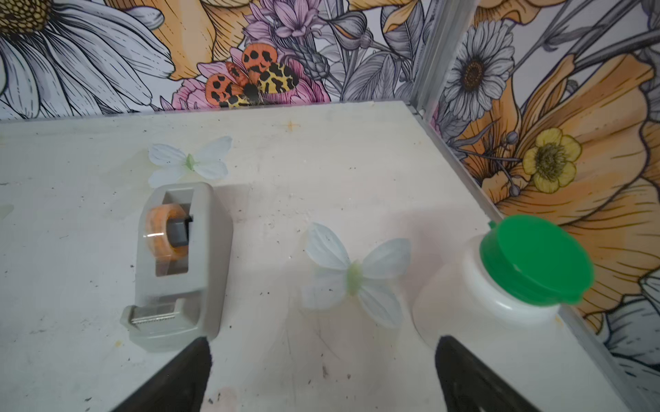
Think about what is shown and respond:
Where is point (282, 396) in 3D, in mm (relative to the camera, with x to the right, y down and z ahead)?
(-28, 113, 157)

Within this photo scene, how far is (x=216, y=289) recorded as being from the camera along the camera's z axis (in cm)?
17.9

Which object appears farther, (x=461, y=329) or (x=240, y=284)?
(x=240, y=284)

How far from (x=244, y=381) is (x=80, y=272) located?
17.6 centimetres

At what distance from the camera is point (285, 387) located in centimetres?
16.0

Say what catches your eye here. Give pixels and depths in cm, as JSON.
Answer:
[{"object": "green cap", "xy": [507, 278], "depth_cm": 10.8}, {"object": "grey tape dispenser", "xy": [182, 263], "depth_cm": 17.0}]

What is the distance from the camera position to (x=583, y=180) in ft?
0.76

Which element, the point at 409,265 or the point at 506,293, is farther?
the point at 409,265

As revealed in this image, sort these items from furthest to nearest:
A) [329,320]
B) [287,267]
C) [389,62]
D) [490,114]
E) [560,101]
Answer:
[389,62]
[490,114]
[560,101]
[287,267]
[329,320]

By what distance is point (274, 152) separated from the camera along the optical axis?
31.0 centimetres

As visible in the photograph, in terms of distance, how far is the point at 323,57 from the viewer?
37.6 centimetres

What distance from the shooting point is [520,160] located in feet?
0.96

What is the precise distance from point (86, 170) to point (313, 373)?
337 mm

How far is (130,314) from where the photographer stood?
0.464ft

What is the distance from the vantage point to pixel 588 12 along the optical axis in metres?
0.22

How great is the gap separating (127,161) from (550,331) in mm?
470

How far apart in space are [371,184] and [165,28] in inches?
13.42

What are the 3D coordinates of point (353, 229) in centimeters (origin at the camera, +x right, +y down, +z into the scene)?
(3.1, 1.1, 24.1)
